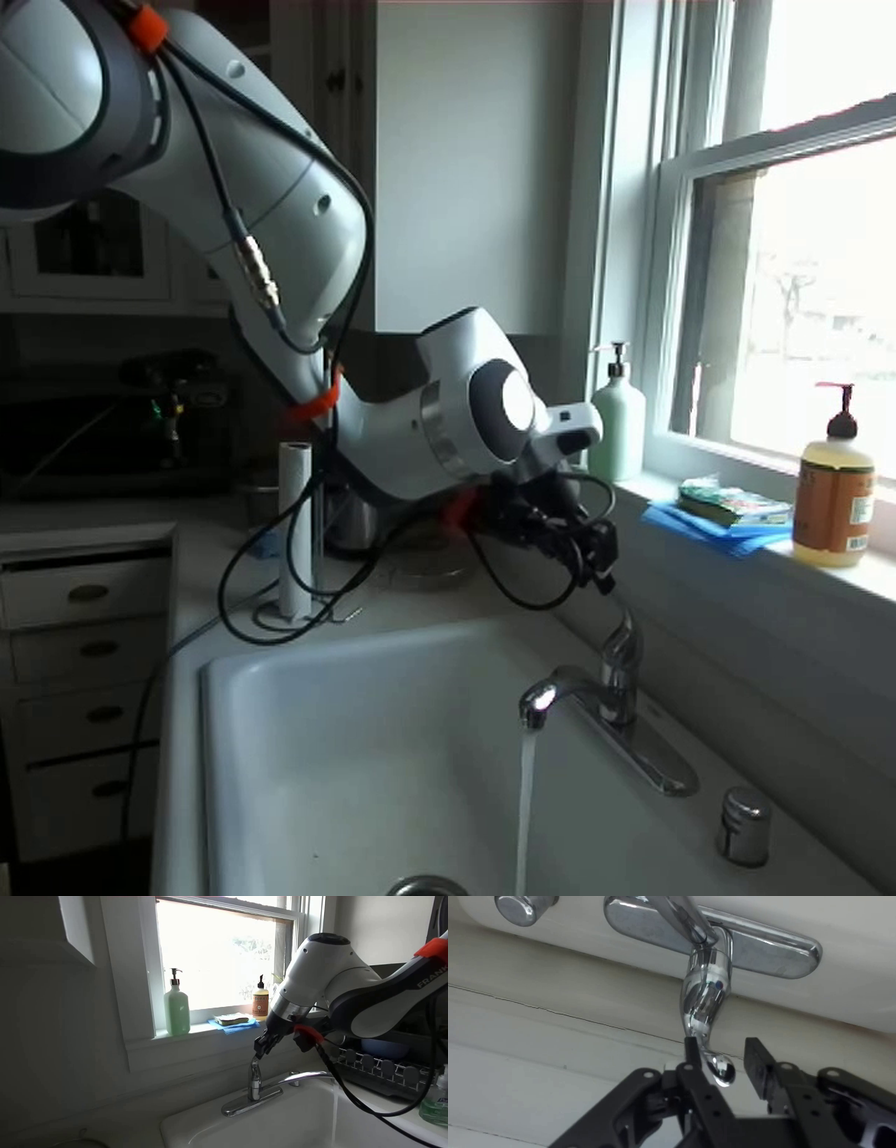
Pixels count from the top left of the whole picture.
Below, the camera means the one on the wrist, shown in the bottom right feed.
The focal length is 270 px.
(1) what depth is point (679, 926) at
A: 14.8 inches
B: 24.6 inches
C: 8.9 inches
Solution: C
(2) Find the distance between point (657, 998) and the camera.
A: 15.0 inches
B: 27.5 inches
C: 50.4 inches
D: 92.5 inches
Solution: A
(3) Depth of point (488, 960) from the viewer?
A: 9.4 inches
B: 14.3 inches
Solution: B
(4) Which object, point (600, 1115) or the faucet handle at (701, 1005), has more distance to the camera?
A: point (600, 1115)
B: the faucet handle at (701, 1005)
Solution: B
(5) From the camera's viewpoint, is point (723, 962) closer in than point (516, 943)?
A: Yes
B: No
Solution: A
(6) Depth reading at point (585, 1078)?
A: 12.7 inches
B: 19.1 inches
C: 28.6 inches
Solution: A
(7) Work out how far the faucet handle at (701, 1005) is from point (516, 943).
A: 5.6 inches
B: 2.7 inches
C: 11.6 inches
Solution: C
